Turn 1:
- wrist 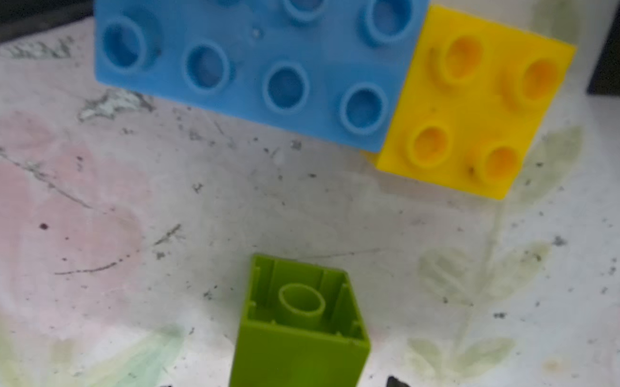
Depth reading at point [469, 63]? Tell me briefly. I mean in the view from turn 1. Point [469, 63] sits 7.2 centimetres from the camera.
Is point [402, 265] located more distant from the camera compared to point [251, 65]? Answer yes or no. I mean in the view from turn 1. yes
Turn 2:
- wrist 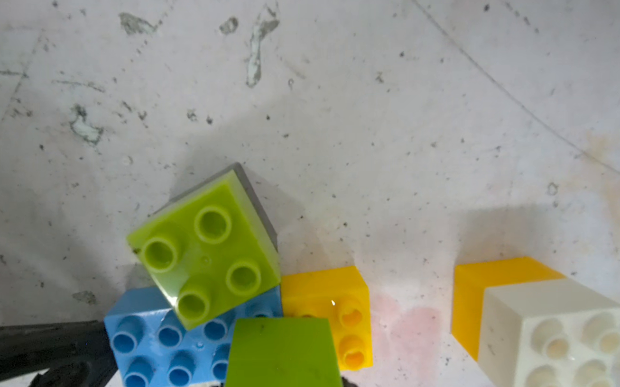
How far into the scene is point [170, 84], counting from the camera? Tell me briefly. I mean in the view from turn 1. The distance between the lens and point [170, 84] is 6.5 centimetres.
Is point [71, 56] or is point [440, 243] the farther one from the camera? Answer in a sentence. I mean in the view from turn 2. Given point [71, 56] and point [440, 243], the farther one from the lens is point [440, 243].
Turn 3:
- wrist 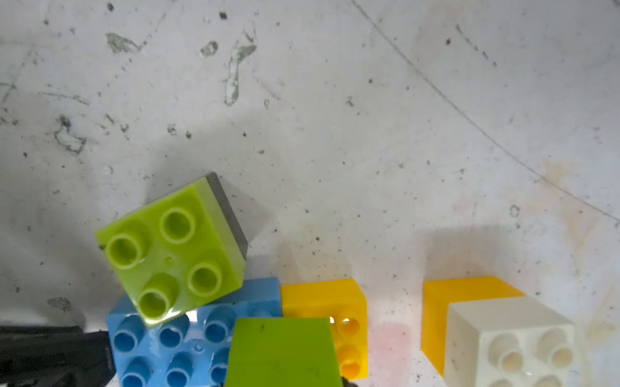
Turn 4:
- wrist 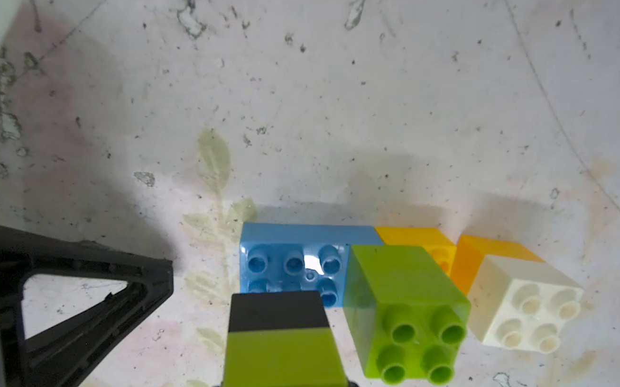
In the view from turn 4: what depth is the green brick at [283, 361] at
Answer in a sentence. Measured from the camera, the green brick at [283, 361] is 8.4 centimetres away.
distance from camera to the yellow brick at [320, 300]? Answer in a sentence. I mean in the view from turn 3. The distance from the camera to the yellow brick at [320, 300] is 12.0 centimetres.
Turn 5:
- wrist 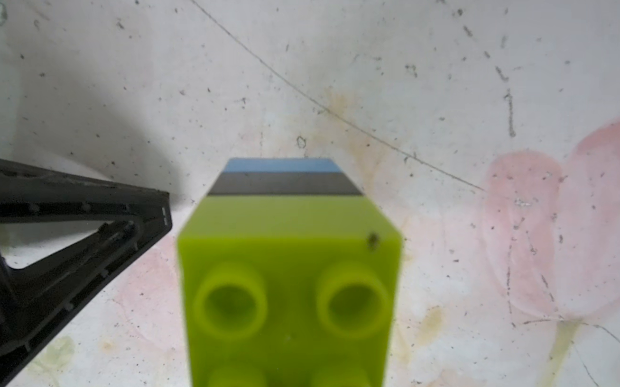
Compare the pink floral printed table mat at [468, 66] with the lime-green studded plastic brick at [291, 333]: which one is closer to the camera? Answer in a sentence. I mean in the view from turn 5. Of the two, the pink floral printed table mat at [468, 66] and the lime-green studded plastic brick at [291, 333], the one nearest the camera is the lime-green studded plastic brick.
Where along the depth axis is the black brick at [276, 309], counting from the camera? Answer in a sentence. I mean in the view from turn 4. The distance between the camera and the black brick at [276, 309] comes out to 10.4 centimetres.
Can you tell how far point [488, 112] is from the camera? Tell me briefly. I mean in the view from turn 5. Along the camera's viewing axis, point [488, 112] is 14.8 centimetres out.
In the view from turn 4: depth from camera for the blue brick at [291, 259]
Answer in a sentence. The blue brick at [291, 259] appears at a camera distance of 13.7 centimetres.
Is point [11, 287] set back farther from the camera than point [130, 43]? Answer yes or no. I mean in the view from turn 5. no
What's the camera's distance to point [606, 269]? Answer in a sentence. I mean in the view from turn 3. From the look of it, point [606, 269] is 15.4 centimetres from the camera.
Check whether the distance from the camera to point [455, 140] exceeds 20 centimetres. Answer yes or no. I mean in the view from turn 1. no
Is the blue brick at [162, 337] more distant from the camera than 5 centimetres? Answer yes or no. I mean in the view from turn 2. yes
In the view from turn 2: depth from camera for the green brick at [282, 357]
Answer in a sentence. The camera sees the green brick at [282, 357] at a depth of 9.3 centimetres.
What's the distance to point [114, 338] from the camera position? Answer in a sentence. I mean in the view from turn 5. From where the picture was taken, point [114, 338] is about 15.8 centimetres away.
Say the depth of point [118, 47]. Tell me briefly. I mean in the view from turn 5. Point [118, 47] sits 12.4 centimetres from the camera.
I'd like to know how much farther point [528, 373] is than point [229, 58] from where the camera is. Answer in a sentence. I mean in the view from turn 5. With point [229, 58] set to zero depth, point [528, 373] sits at 6.3 centimetres.
